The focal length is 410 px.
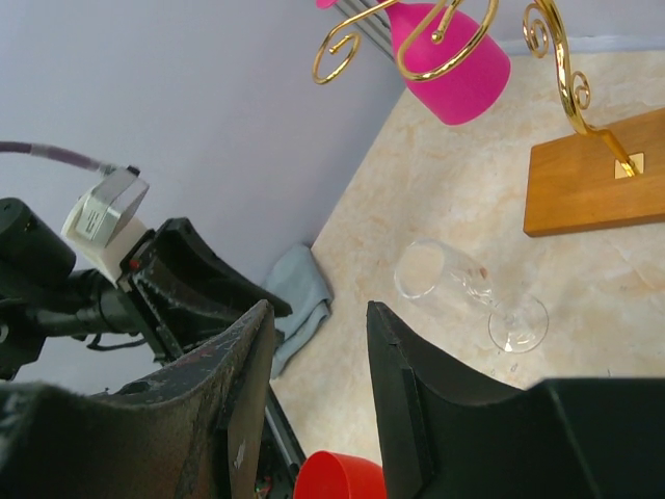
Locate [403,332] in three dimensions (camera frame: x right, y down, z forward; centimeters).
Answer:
(1.9, 2.1, 11.0)

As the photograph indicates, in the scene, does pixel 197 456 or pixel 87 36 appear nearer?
pixel 197 456

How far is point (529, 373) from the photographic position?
1.410ft

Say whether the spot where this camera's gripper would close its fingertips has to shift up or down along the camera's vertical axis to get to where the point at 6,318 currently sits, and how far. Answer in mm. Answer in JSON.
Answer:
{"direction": "down", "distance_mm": 32}

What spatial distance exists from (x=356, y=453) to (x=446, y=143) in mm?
493

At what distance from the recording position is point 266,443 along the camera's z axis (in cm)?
69.5

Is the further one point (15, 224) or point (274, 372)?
point (274, 372)

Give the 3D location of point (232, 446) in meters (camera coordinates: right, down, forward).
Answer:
(-0.020, 0.038, 0.080)

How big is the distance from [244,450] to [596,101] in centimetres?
57.1

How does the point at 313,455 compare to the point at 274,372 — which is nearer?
the point at 313,455

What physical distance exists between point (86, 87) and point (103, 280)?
48.8 centimetres

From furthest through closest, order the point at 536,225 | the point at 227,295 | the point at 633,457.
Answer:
the point at 536,225
the point at 227,295
the point at 633,457

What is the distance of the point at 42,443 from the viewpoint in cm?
3.2

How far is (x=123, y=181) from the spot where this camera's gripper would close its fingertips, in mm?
197

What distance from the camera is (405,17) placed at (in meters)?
0.332

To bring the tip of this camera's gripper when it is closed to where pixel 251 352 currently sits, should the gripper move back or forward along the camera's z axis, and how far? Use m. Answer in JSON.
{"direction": "back", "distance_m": 0.044}

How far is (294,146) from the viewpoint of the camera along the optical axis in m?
0.836

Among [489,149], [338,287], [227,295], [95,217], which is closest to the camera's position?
[95,217]

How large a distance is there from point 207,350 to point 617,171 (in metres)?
0.471

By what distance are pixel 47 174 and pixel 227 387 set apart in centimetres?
75.9

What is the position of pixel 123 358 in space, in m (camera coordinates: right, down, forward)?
(-0.442, 0.222, 0.854)

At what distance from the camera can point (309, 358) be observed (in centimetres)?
72.9

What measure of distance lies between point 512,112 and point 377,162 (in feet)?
0.909

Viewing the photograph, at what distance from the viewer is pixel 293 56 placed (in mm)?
769

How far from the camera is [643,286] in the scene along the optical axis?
380mm

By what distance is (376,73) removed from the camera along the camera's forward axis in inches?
33.50

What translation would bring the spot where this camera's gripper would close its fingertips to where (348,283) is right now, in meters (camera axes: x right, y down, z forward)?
(0.032, 0.033, 0.575)
